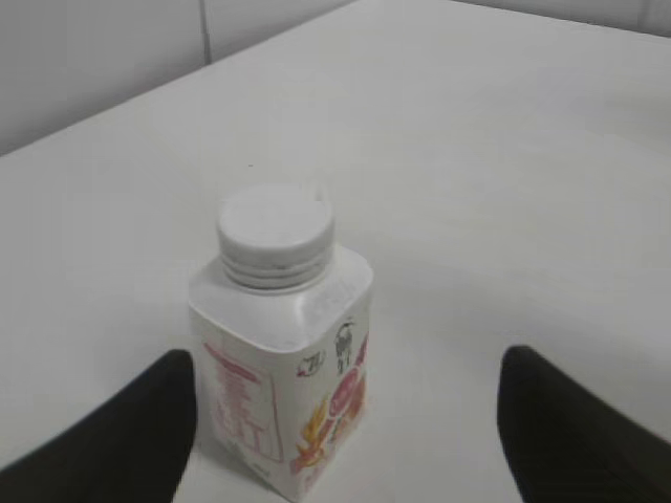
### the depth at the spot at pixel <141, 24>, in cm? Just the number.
51

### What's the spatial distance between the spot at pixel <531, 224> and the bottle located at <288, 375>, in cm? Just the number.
23

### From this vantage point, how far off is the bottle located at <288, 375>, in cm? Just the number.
17

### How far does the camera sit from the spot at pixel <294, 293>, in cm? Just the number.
17

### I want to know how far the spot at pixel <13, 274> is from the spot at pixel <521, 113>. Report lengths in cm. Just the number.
42

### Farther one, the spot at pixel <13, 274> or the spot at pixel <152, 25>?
spot at pixel <152, 25>

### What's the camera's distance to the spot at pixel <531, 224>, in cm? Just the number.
35

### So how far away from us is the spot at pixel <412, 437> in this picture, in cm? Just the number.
23

